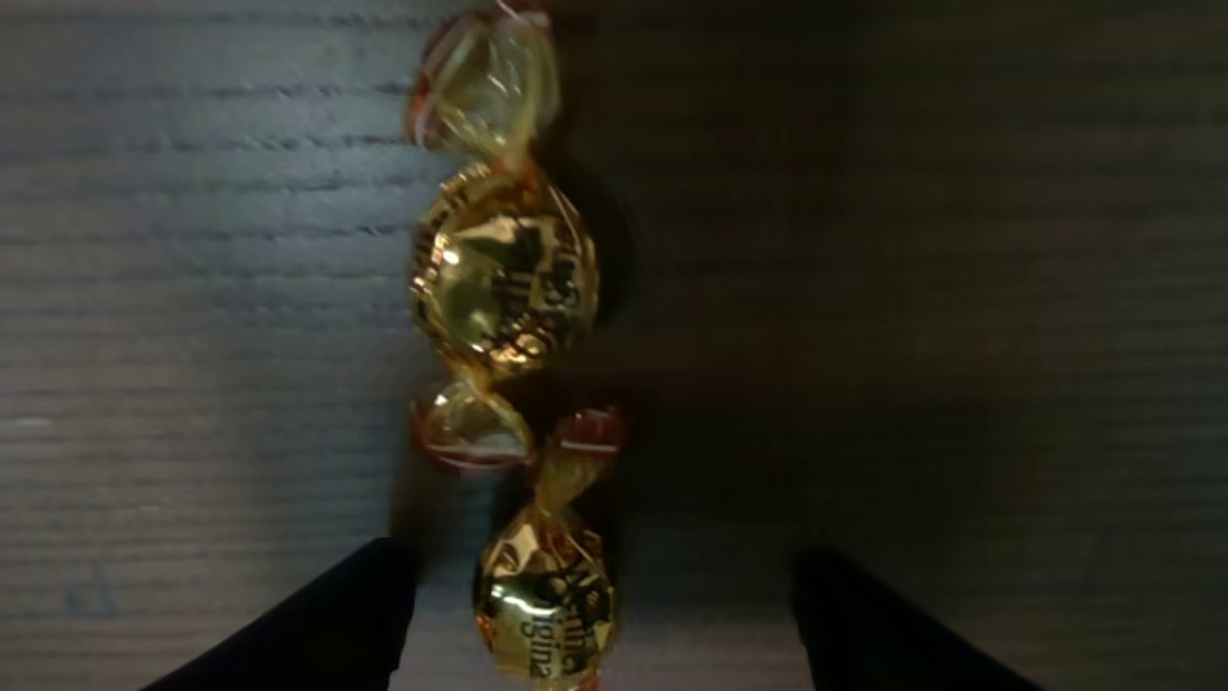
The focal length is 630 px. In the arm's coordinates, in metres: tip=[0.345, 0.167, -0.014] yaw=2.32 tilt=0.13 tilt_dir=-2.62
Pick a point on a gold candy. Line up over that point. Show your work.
Gold candy: pixel (551, 605)
Spot straight below the gripper: (612, 544)
Error right in the image: about -0.009 m
Error up in the image: about 0.002 m
Image right, in the arm's axes = (cos(yaw), sin(yaw)) = (cos(2.32), sin(2.32)) = (-0.681, 0.732)
Image up, in the arm's axes = (-sin(yaw), cos(yaw)) = (-0.732, -0.681)
Move = error right * image right + error up * image up = -0.009 * (-0.681, 0.732) + 0.002 * (-0.732, -0.681) = (0.005, -0.008) m
Target = tip + move = (0.345, 0.167) + (0.005, -0.008) = (0.350, 0.159) m
Distance to move = sqrt(0.005^2 + (-0.008)^2) = 0.009 m
Already lined up (within 0.02 m)? 0.009 < 0.02, so yes
